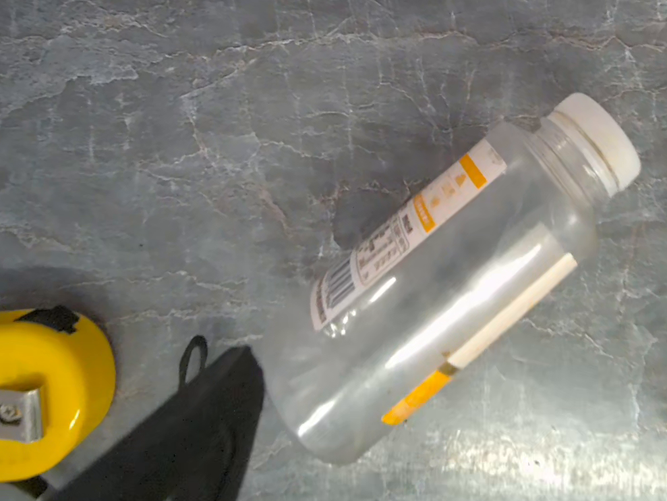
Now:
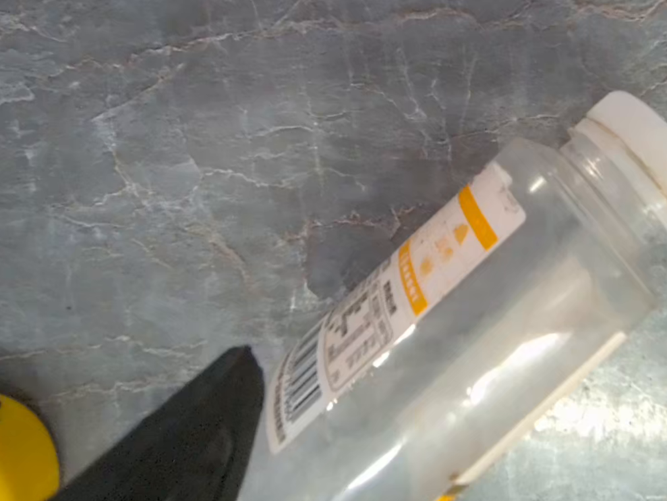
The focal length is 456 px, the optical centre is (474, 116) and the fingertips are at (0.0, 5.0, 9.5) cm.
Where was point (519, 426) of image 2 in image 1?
[499, 317]
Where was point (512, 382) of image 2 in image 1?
[494, 283]
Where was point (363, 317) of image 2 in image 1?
[387, 238]
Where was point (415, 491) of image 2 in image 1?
[416, 363]
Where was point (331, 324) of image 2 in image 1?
[361, 247]
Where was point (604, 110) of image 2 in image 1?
[566, 105]
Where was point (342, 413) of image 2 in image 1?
[368, 301]
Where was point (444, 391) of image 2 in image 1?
[444, 287]
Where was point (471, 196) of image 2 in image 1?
[468, 157]
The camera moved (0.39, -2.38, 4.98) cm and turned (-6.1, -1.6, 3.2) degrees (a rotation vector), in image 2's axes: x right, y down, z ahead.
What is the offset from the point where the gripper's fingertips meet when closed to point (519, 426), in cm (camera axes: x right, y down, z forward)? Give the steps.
In image 1: (499, 317)
Lens distortion: small
With the camera's turn undone = (499, 317) rotated by (6.1, 1.6, -3.2) degrees = (520, 260)
Parallax in y = 260 - 426 = -166 px
Pixels from centre = 260 - 116 = 144 px
Depth = (focal length * move down - pixels from centre * move ahead) / parallax = (456 * (-2.38) - 144 * 4.98) / (-166) = (-1085.28 - 717.12) / (-166) = -1802.4 / (-166) = 10.9 cm
Right of the camera ~ 1.1 cm
Down from the camera ~ 6.9 cm
From the fingertips = (right, down, depth) - fingertips = (1.1, 6.9, 10.9) - (0.0, 5.0, 9.5) = (1.1, 1.9, 1.4) cm
Between the fingers? no
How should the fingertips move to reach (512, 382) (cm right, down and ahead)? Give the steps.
In image 1: (494, 283)
Lens distortion: small
With the camera's turn undone = (494, 283) rotated by (6.1, 1.6, -3.2) degrees = (514, 228)
Parallax in y = 228 - 382 = -154 px
Pixels from centre = 228 - 116 = 112 px
Depth = (focal length * move down - pixels from centre * move ahead) / parallax = (456 * (-2.38) - 112 * 4.98) / (-154) = (-1085.28 - 557.76) / (-154) = -1643.04 / (-154) = 10.7 cm
Right of the camera ~ 0.9 cm
Down from the camera ~ 5.8 cm
From the fingertips = (right, down, depth) - fingertips = (0.9, 5.8, 10.7) - (0.0, 5.0, 9.5) = (0.9, 0.8, 1.2) cm
Between the fingers? maybe
